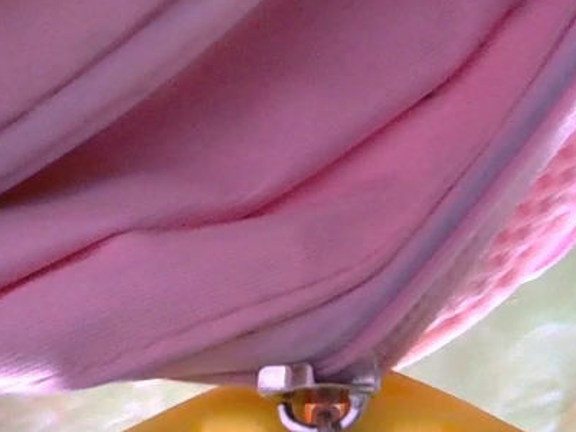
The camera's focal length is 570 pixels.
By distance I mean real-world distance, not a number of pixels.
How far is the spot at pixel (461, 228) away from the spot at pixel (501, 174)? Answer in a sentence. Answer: The distance from the spot at pixel (461, 228) to the spot at pixel (501, 174) is 1.2 centimetres.
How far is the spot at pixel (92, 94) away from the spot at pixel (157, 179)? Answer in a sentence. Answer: The distance from the spot at pixel (92, 94) to the spot at pixel (157, 179) is 2.1 centimetres.
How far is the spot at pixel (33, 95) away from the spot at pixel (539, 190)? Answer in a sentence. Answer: The distance from the spot at pixel (33, 95) to the spot at pixel (539, 190) is 9.8 centimetres.
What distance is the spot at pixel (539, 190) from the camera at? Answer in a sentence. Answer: The distance from the camera to the spot at pixel (539, 190) is 10.0 centimetres.
